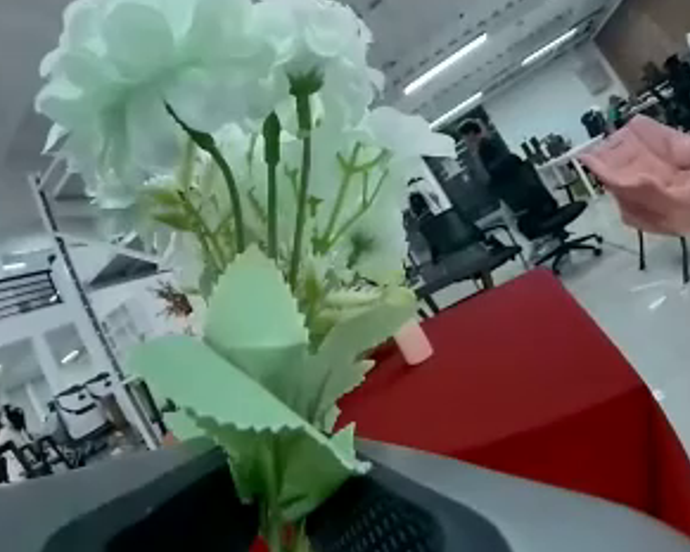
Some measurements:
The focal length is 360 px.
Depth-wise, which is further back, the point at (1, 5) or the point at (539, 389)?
the point at (1, 5)
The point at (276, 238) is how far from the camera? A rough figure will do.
around 4 inches
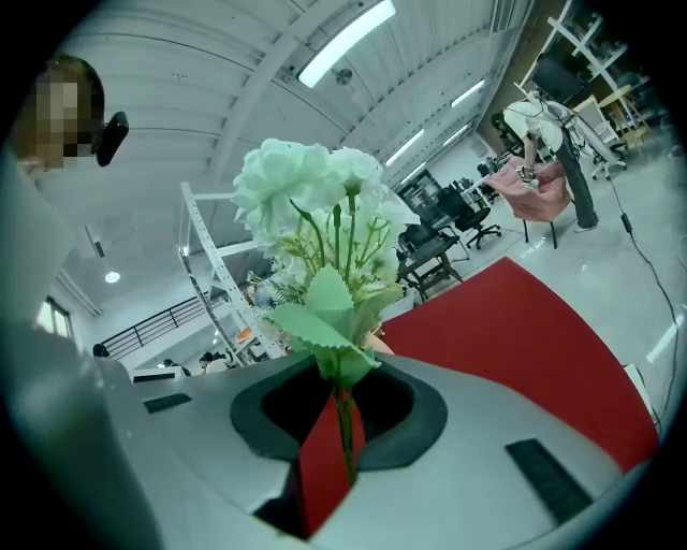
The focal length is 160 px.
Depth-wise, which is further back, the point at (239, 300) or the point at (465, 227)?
the point at (465, 227)
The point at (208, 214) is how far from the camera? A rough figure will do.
around 35 inches
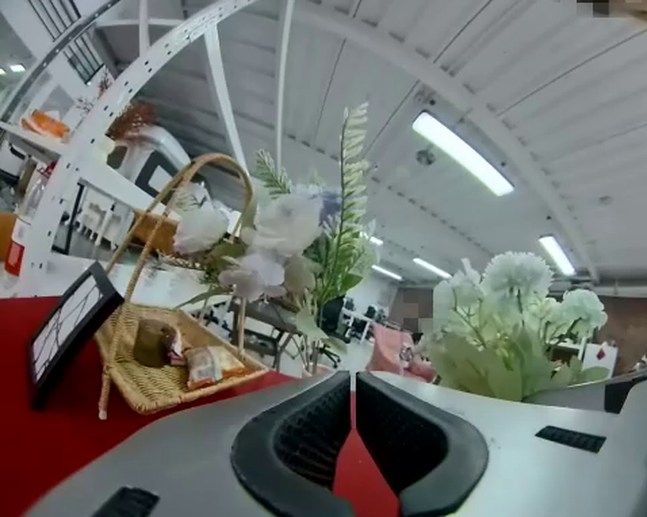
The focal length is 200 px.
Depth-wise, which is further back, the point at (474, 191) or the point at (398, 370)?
the point at (474, 191)
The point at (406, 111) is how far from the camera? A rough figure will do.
around 69 inches
